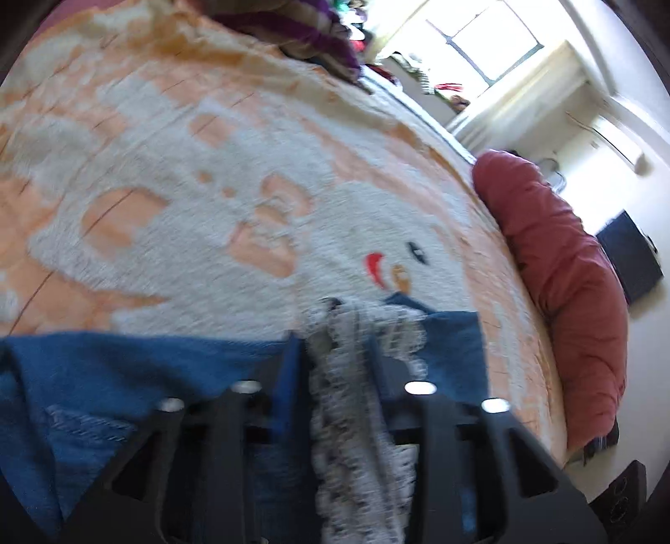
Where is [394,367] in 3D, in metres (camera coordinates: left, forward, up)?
(-0.023, 0.090, -0.034)

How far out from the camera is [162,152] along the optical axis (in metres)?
0.145

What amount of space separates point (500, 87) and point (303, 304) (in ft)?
10.645

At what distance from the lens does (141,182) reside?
126 mm

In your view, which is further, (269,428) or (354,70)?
(354,70)

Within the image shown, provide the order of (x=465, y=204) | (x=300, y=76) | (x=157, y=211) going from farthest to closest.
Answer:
(x=465, y=204), (x=300, y=76), (x=157, y=211)

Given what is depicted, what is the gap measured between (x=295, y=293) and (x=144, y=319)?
90mm

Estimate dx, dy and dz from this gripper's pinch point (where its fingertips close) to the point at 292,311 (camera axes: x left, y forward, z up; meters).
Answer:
(0.023, 0.018, 0.014)

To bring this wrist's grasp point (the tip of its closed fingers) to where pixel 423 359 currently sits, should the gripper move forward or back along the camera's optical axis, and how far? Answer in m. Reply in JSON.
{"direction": "forward", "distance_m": 0.033}

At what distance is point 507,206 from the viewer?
652mm

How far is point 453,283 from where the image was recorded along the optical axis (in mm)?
297

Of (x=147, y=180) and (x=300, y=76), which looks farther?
(x=300, y=76)

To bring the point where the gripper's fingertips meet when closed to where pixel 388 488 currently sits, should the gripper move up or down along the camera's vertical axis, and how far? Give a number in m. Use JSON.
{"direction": "down", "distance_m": 0.055}

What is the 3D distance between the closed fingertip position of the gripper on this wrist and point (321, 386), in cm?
3.0

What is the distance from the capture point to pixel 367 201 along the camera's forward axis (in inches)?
10.59

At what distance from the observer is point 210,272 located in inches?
5.13

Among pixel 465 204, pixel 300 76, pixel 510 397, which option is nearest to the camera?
pixel 510 397

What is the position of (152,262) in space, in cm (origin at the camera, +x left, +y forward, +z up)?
(9.5, 11.2, 0.7)

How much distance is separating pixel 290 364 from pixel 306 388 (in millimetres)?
24

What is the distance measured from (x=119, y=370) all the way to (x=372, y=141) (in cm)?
43.6

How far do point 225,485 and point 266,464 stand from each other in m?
0.055

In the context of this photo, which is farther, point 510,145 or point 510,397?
point 510,145

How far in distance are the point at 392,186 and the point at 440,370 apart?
252mm

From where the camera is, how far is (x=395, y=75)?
76.46 inches

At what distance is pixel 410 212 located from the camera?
32.1 cm

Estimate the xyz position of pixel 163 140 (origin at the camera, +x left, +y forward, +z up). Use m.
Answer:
(0.133, 0.149, 0.107)

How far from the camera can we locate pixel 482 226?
54.6cm
